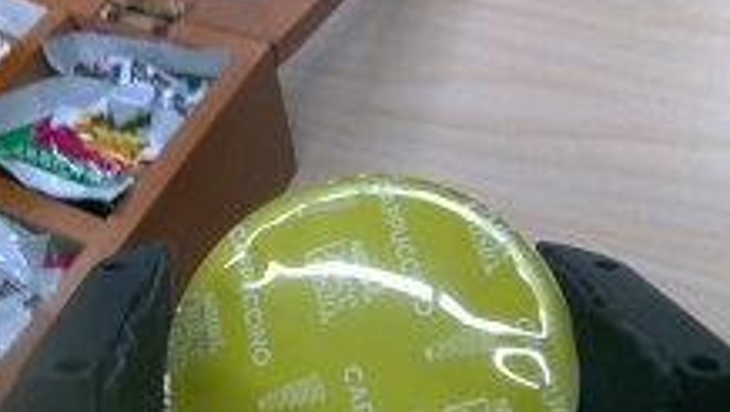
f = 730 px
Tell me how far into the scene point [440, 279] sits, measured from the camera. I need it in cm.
8.9 centimetres or so.

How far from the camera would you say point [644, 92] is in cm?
Point [644, 92] sits about 23.7 centimetres away.

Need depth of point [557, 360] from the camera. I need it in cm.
8.6 centimetres or so.

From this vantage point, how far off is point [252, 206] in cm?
Somewhere near 20.7 centimetres.

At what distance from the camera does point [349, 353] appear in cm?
About 8.6 centimetres.

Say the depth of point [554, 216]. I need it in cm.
Estimated at 21.2 centimetres.

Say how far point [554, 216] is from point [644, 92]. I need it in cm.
It comes to 5.6 centimetres.

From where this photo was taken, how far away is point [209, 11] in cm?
Point [209, 11] sits about 20.2 centimetres away.

